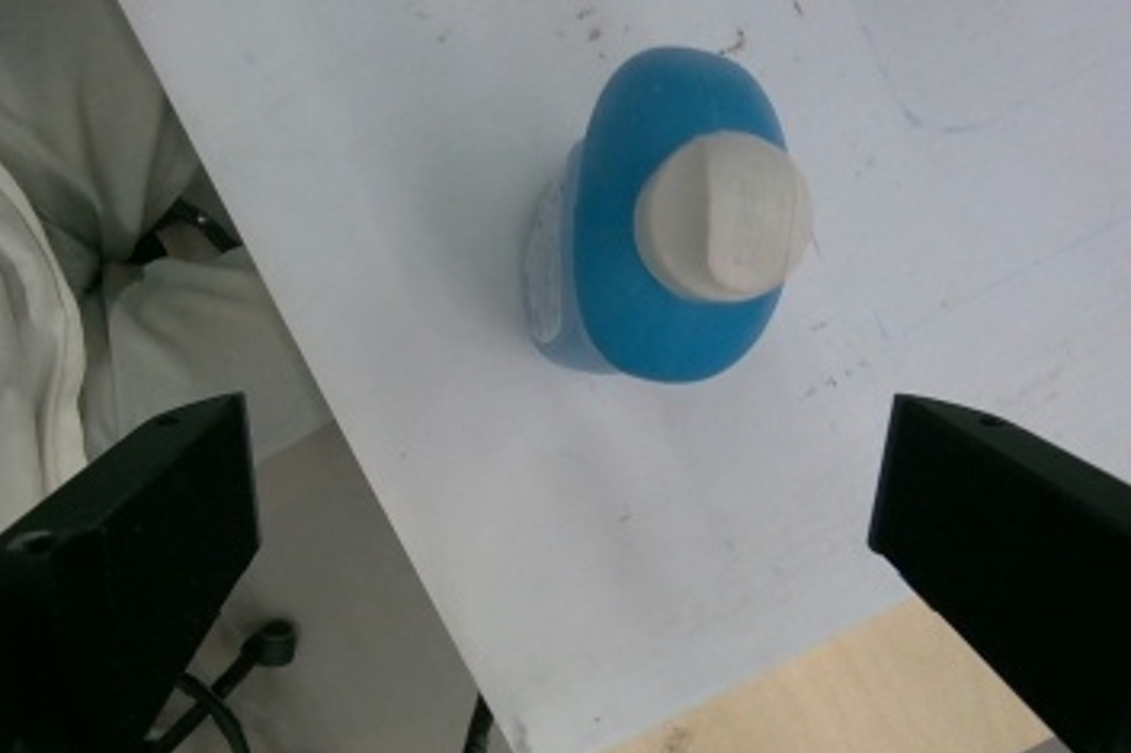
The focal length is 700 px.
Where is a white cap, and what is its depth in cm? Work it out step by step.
Pixel: (722, 203)
Edge pixels: (635, 216), (809, 216)
Span in pixels = 809 - 635 = 174 px
True span ≈ 3.3 cm
Depth = focal length × true span / span in pixels = 700 × 3.3 / 174 = 13.3 cm
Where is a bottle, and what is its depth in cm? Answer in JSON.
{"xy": [671, 229], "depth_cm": 13.5}
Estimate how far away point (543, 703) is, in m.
0.341
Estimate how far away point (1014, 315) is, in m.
0.333
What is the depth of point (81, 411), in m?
0.439
